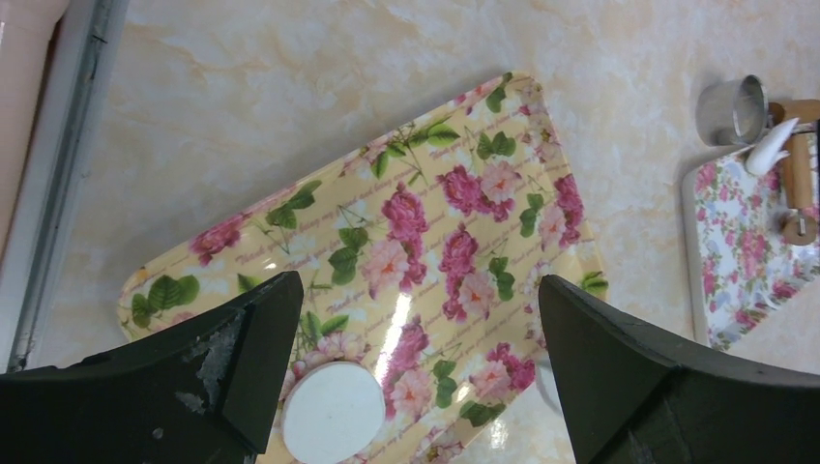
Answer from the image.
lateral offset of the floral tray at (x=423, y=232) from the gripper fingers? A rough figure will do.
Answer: right by 4 mm
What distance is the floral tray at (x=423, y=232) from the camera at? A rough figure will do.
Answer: approximately 276 mm
